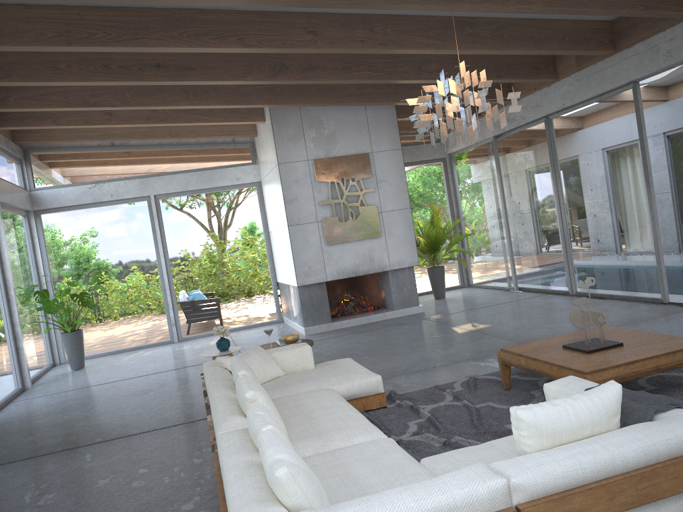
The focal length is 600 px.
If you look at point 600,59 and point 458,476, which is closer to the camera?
point 458,476

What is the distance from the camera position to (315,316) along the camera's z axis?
945cm

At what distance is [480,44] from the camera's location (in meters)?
6.80

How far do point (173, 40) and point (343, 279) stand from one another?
6453 mm

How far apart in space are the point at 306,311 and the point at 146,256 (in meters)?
3.33

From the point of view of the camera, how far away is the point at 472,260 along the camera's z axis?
39.2 ft

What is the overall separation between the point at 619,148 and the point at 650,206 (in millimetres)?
891

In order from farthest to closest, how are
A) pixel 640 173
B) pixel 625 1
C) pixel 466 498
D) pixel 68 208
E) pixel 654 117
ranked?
pixel 654 117 → pixel 68 208 → pixel 640 173 → pixel 625 1 → pixel 466 498

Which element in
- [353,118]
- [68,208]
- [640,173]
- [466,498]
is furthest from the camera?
[68,208]

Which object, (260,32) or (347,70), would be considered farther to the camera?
(347,70)

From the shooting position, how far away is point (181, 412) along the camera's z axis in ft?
18.9

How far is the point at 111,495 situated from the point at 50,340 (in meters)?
7.25

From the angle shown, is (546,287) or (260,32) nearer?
(260,32)

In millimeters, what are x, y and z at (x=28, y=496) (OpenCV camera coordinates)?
(-2168, 1661, 4142)

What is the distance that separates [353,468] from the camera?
292 centimetres

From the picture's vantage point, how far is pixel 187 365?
829 centimetres

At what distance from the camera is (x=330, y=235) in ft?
30.7

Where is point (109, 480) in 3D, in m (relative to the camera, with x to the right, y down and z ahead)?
(-1.62, 1.57, 4.20)

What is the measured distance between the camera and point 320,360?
7.18 meters

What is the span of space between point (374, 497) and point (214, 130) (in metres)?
9.24

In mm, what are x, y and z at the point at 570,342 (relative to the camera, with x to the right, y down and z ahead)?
(1776, 670, 4639)

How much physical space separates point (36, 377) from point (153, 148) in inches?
170

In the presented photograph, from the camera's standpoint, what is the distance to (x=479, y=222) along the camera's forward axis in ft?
37.4
